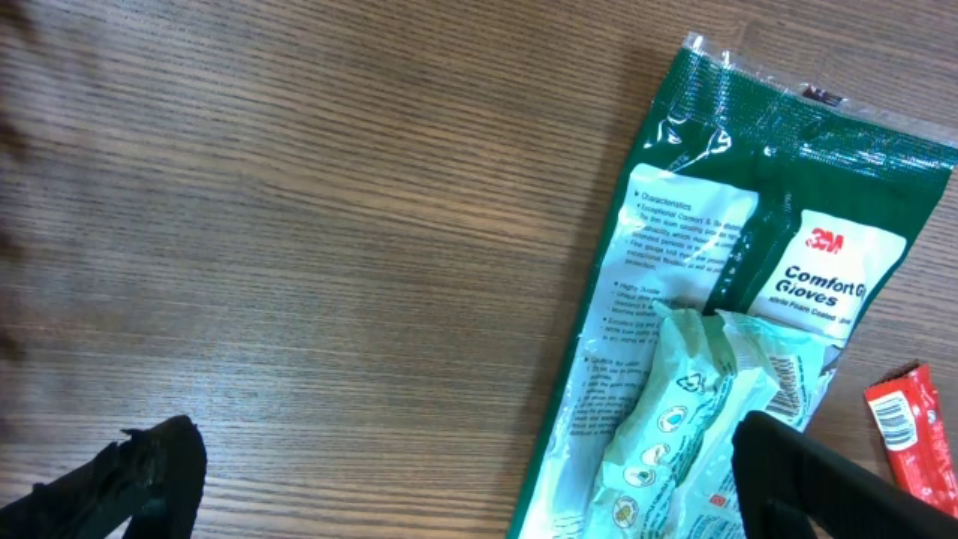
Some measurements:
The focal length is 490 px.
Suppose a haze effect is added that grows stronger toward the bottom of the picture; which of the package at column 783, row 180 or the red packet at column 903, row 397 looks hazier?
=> the red packet
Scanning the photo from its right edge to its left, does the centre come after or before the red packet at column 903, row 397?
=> after
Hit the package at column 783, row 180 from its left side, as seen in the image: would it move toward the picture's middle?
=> no
